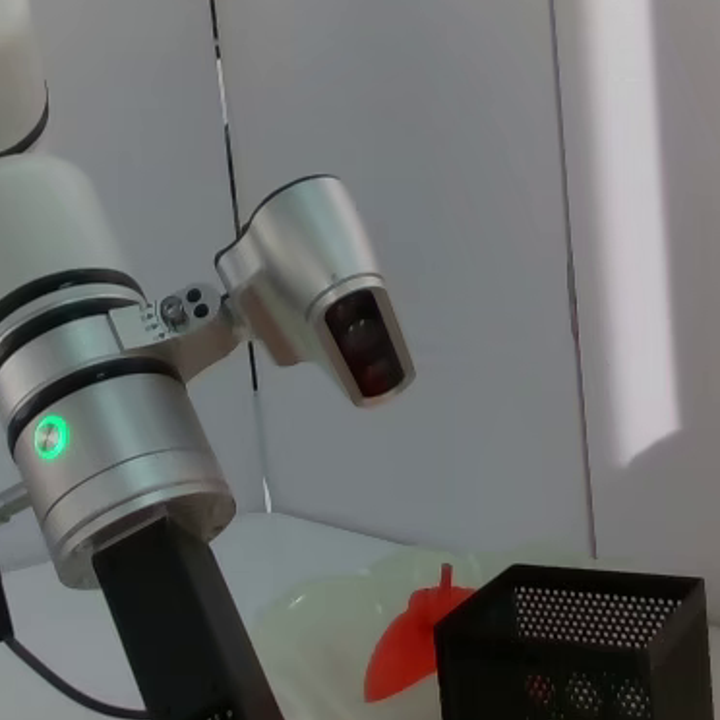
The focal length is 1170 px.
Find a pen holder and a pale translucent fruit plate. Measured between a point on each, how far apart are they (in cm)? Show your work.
Pen holder: pixel (575, 670), depth ≈ 36.6 cm
Pale translucent fruit plate: pixel (318, 635), depth ≈ 61.8 cm
Difference in the image plane ≈ 9.1 cm
Depth difference = 61.8 − 36.6 = 25.2 cm
Distance = √(difference in the image plane² + depth difference²) = √(9.1² + 25.2²) = 26.8 cm
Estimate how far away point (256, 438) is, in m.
1.081
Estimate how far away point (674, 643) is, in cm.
37.5
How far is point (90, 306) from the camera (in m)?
0.381
